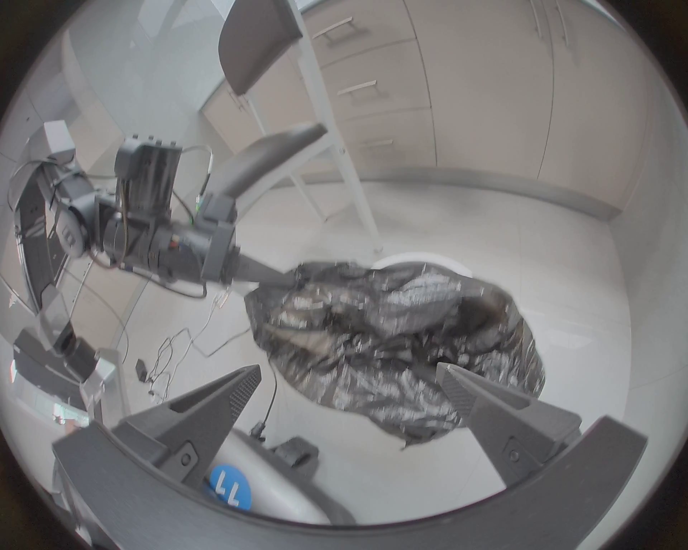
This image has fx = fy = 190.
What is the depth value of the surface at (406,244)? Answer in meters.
Roughly 0.612 meters.
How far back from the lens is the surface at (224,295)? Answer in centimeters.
About 82.9 centimeters from the camera.
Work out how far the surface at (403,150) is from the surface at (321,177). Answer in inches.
Somewhere around 21.4 inches.
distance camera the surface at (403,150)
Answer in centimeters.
Roughly 61.4 centimeters.
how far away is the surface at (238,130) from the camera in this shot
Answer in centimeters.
Roughly 81.9 centimeters.
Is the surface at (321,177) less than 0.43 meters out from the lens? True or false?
False.
